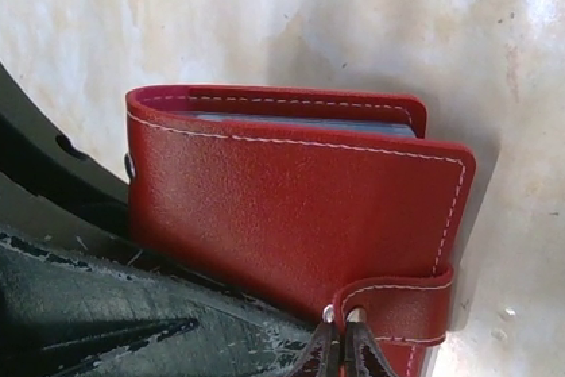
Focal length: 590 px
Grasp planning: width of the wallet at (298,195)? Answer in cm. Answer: 5.6 centimeters
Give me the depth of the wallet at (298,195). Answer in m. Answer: 0.135 meters
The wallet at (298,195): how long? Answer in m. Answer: 0.085 meters
